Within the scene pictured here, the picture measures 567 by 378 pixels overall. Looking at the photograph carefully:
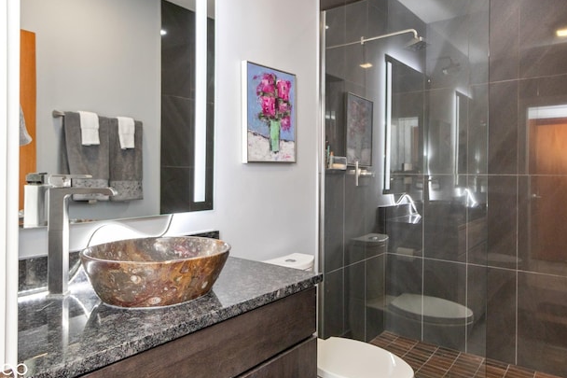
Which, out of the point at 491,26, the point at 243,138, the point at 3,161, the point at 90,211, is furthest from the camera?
the point at 491,26

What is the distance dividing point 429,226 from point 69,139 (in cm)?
201

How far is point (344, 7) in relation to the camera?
2475 mm

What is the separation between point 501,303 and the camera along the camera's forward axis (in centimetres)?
263

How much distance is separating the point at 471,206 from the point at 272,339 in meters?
1.65

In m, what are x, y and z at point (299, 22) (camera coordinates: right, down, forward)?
(0.09, -0.94, 2.30)

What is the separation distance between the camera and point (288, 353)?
45.3 inches

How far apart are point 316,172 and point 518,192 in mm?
1307

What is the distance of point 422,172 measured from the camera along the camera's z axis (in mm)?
2419

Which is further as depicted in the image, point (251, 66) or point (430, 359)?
point (430, 359)

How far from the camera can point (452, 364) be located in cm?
234

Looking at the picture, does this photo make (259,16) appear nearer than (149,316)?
No

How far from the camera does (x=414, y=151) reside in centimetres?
243

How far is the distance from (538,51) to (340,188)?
1.49 meters

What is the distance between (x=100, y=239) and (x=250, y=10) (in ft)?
4.11

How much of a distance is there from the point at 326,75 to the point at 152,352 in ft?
6.55

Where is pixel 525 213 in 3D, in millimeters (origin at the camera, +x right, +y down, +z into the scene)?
(1531, 153, 2565)

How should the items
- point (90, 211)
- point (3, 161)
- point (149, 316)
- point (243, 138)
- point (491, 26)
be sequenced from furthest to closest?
point (491, 26)
point (243, 138)
point (90, 211)
point (149, 316)
point (3, 161)

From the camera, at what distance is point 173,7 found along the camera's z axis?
61.0 inches

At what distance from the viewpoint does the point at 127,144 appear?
55.5 inches

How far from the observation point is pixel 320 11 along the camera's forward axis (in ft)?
8.10

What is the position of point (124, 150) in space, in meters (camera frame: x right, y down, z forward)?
(-0.54, -0.13, 1.40)
